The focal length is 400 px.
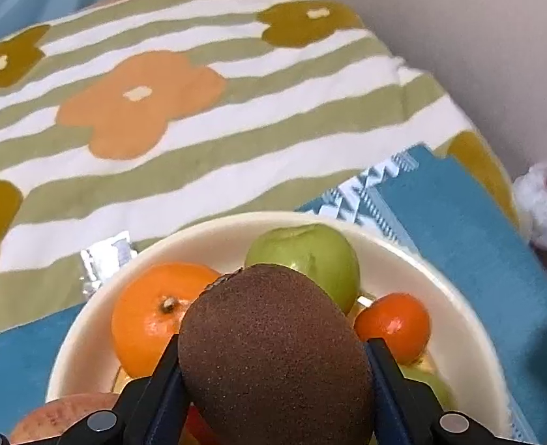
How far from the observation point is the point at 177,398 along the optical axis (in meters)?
0.089

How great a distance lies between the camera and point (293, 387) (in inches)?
3.38

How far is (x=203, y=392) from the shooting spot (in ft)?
0.289

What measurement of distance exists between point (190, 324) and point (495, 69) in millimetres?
803

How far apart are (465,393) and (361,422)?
0.322ft

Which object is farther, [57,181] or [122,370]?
[57,181]

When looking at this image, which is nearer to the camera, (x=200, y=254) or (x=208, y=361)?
(x=208, y=361)

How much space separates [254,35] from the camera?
747 millimetres

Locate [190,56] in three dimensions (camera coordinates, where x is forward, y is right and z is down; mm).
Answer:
(695, -154, -311)

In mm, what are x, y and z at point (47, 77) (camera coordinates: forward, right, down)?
(685, -458, -300)

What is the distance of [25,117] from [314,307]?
718 mm

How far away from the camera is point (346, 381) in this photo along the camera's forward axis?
90 millimetres

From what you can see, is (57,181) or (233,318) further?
(57,181)

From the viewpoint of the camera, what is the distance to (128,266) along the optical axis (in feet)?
0.592

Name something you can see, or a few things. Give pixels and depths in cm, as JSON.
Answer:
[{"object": "brown kiwi", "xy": [275, 372], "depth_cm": 8.7}, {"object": "striped floral quilt", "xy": [151, 118], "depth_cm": 59.7}, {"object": "cream fruit bowl", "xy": [471, 338], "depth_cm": 15.9}]

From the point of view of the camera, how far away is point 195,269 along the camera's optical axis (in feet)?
0.539

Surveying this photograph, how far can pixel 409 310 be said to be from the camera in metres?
0.162
